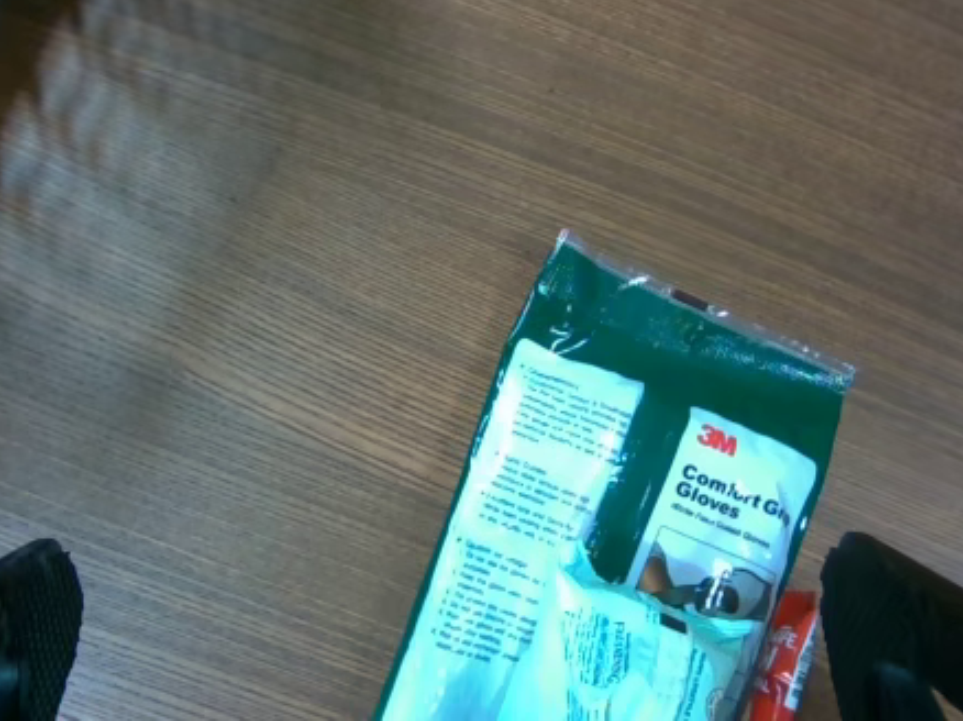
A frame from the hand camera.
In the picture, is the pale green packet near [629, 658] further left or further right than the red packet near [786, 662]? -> Left.
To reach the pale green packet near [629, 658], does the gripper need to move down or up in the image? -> Down.
